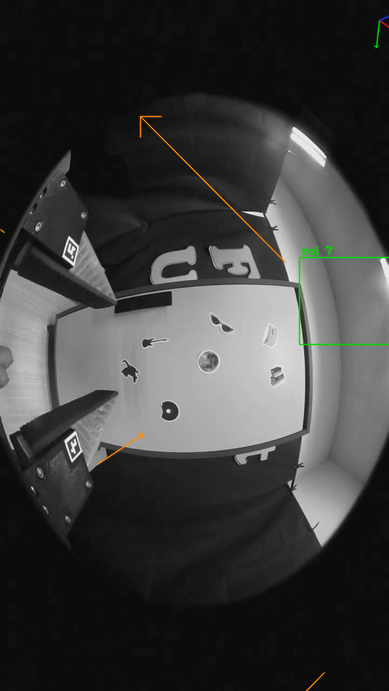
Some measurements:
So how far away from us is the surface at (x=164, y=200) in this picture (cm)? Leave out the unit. 77.5
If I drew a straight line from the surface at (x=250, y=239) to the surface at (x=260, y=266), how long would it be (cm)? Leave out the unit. 20.9
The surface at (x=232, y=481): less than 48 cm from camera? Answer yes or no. No
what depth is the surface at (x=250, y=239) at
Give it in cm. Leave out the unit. 85.5
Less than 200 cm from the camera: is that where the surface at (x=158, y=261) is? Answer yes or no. Yes
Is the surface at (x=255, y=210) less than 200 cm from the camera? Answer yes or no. Yes
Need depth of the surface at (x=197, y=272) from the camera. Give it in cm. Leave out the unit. 84.0
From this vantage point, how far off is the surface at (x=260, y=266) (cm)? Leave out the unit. 82.9
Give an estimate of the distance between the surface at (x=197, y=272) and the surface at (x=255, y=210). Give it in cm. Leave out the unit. 74.5
